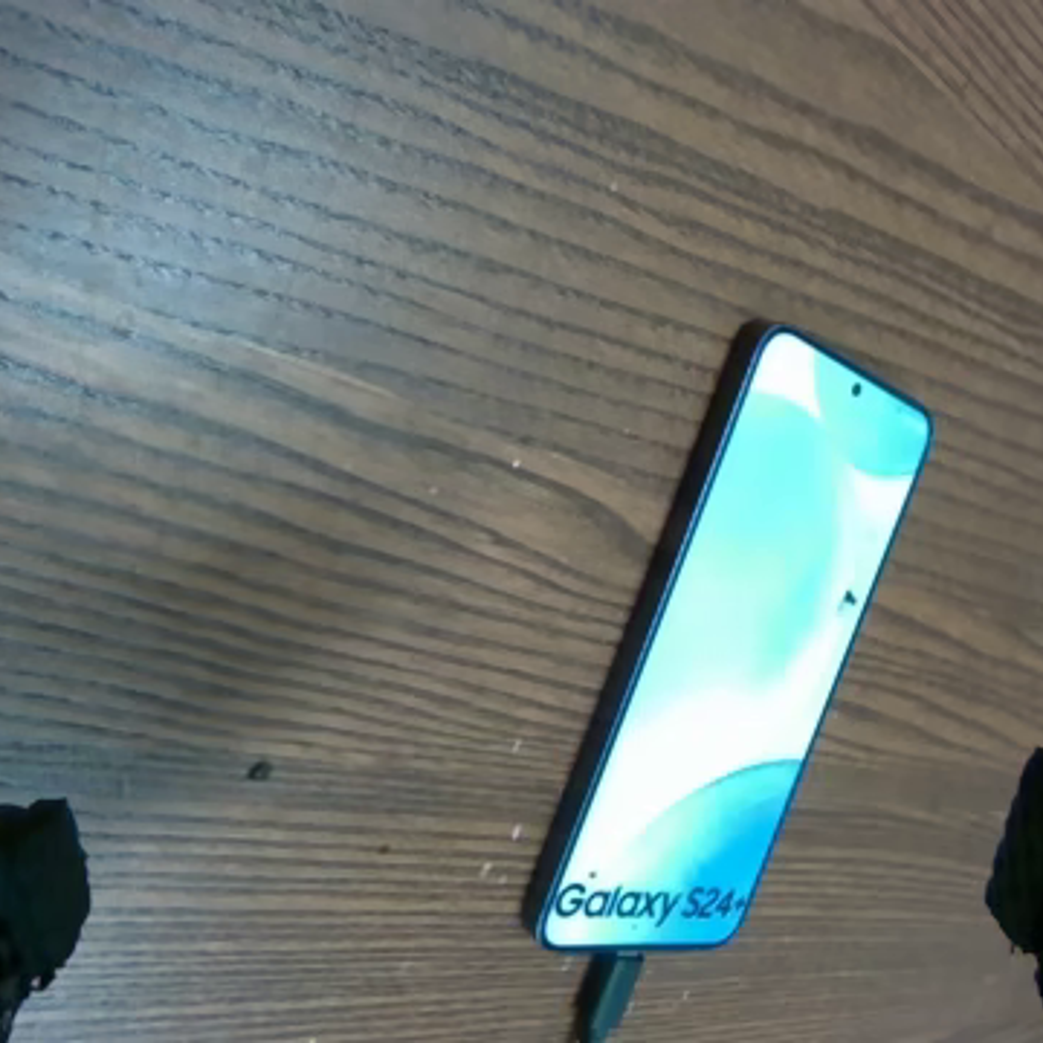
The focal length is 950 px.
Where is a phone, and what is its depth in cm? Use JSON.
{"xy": [806, 462], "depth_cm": 22.8}
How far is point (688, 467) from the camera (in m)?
0.218
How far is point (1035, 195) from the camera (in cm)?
26.8
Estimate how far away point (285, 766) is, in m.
0.180
